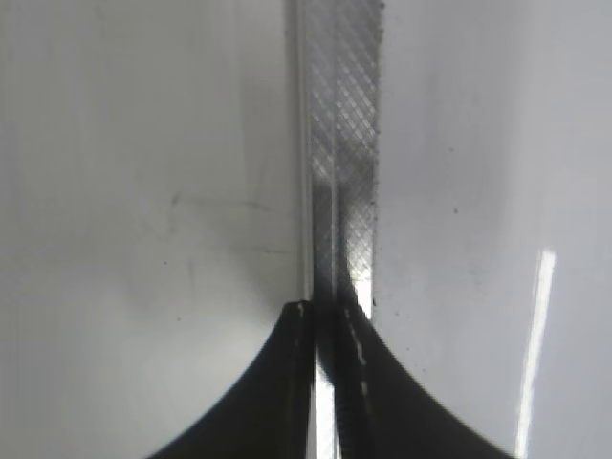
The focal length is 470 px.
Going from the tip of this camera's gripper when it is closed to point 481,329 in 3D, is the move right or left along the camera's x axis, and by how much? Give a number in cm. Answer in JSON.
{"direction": "right", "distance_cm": 4.1}

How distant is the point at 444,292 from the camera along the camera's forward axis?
0.379ft

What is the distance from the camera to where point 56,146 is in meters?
0.10

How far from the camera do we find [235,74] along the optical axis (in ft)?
0.32

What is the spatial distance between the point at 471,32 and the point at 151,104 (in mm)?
67

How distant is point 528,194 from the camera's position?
4.21 inches

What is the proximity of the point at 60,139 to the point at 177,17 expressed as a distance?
0.04m

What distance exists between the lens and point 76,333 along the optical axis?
0.368ft

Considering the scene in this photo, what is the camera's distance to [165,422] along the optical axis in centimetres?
12.1

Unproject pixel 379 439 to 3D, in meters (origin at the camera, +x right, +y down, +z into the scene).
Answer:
(0.010, 0.031, 0.065)

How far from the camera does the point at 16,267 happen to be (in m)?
0.11

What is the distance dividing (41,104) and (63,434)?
8.2 cm

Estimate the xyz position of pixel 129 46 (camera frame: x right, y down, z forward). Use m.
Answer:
(-0.035, -0.034, 0.094)

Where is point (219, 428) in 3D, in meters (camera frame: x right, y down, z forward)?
(-0.013, 0.030, 0.067)

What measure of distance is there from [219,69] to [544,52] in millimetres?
67

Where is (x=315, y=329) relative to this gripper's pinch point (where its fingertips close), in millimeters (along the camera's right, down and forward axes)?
(-1, -7, -14)

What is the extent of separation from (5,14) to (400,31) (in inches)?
3.04

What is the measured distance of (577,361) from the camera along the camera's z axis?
12.2 centimetres

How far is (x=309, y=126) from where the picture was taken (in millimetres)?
103

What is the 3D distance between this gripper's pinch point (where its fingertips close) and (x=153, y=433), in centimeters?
4.8
